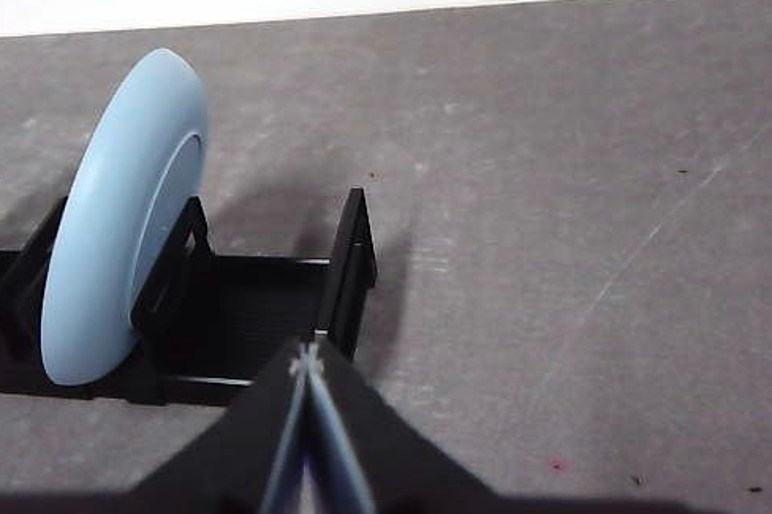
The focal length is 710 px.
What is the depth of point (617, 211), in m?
0.50
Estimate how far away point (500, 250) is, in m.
0.49
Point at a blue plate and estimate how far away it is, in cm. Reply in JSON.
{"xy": [140, 173], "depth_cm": 33.7}
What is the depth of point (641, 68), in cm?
62.1
